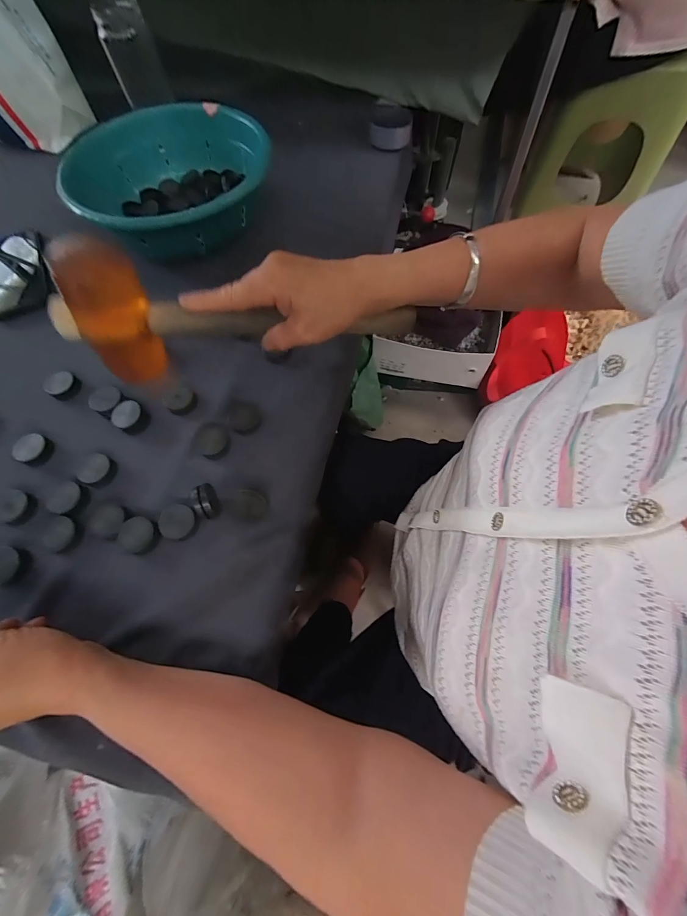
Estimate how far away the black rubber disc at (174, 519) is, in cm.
33.2
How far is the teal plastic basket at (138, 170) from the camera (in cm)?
48.0
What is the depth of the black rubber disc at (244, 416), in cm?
38.0
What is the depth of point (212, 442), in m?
0.364
